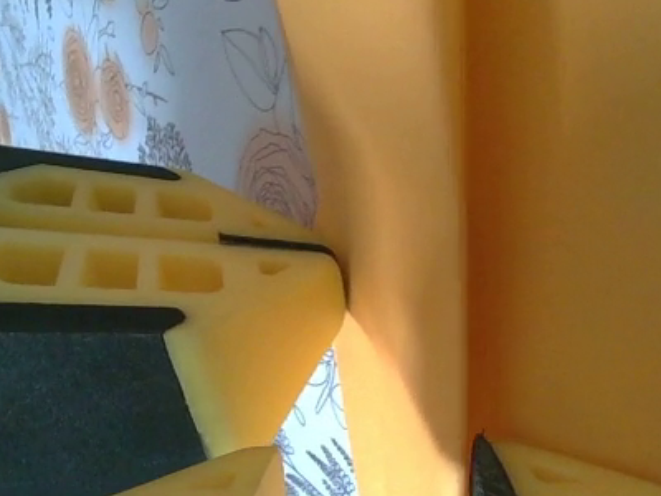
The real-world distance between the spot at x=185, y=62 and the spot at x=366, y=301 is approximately 8.9 cm.
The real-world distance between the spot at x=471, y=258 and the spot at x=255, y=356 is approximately 3.6 cm.
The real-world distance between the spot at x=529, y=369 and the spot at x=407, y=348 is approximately 2.1 cm.
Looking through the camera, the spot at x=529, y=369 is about 9.1 cm away.
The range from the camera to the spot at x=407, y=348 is 10.4 cm.
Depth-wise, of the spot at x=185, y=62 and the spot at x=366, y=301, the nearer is the spot at x=366, y=301.
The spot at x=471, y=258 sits 9.5 cm from the camera.
